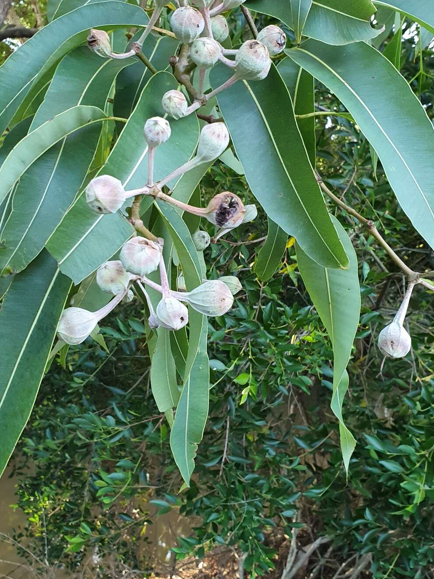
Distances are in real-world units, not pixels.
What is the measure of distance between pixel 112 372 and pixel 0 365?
1.47 meters

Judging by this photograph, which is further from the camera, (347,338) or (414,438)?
(414,438)

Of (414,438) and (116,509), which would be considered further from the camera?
(116,509)

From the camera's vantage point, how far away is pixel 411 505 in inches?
42.6

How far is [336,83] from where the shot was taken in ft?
1.53

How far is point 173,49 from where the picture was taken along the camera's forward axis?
556 millimetres

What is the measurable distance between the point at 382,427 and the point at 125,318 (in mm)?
739

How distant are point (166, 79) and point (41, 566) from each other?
220cm

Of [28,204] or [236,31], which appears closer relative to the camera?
[28,204]

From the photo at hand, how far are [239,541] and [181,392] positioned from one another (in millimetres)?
1038

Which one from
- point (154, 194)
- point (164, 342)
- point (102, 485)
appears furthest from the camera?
point (102, 485)

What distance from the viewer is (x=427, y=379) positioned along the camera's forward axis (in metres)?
1.31

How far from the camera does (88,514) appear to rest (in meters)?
1.86

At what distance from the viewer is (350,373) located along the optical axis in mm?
1553

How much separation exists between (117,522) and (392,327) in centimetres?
175

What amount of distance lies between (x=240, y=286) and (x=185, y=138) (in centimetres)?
14

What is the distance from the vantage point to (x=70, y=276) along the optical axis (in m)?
0.40

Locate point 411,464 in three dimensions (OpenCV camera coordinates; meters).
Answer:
(0.33, 0.30, 1.13)

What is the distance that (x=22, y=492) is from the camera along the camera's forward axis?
211 cm

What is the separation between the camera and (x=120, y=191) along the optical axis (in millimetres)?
371

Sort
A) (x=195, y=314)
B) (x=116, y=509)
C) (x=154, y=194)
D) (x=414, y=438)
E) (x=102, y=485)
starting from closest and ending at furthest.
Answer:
1. (x=154, y=194)
2. (x=195, y=314)
3. (x=414, y=438)
4. (x=102, y=485)
5. (x=116, y=509)

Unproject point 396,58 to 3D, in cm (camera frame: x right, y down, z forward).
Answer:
(18, -24, 66)

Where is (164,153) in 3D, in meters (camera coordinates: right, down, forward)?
(-0.04, -0.09, 0.44)
